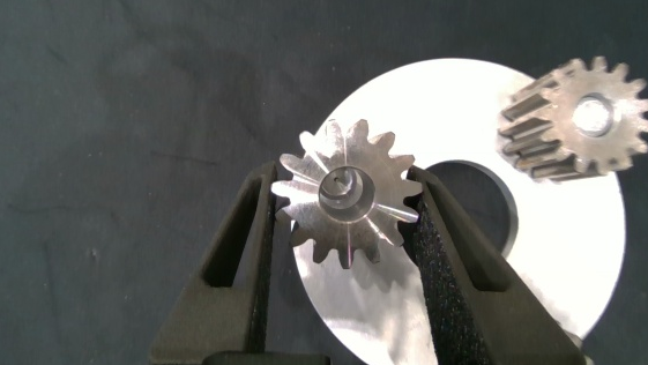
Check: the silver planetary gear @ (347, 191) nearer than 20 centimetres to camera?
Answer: Yes
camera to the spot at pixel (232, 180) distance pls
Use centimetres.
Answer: Around 16.3 centimetres
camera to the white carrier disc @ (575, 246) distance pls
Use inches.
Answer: Around 6.1 inches
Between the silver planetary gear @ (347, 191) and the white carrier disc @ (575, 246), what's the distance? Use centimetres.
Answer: Around 10.9 centimetres
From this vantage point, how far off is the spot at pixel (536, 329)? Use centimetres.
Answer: Around 7.1 centimetres
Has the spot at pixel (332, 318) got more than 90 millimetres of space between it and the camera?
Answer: Yes
